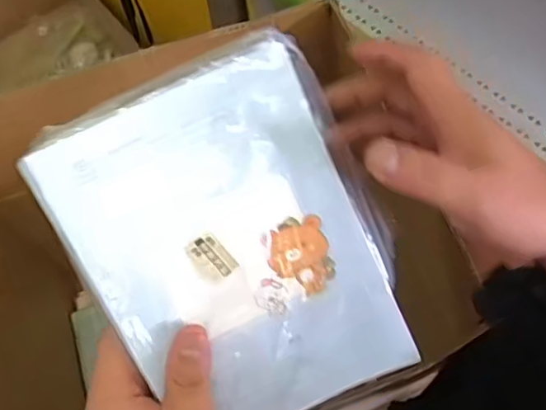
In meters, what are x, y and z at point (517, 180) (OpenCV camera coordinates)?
(0.112, -0.012, 0.265)

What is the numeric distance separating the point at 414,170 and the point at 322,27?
0.33 metres

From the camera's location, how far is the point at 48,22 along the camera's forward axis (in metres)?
1.29

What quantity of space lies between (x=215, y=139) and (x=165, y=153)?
0.02 metres

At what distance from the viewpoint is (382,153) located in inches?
10.29

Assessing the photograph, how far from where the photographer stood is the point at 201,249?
0.945 ft

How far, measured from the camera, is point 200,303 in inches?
11.62

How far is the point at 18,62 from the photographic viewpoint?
1.31m

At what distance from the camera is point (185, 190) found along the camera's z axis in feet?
0.93

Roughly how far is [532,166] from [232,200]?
5.58 inches

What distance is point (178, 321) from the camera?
0.967 ft

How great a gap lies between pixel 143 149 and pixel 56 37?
3.861 feet

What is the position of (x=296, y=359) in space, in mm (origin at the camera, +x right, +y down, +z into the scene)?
(13, 78, 310)

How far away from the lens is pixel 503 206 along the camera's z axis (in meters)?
0.26

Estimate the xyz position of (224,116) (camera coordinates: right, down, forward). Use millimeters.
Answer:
(-22, -42, 277)

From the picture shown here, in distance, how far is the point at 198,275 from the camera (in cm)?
29.1

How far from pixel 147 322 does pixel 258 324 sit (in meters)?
0.05
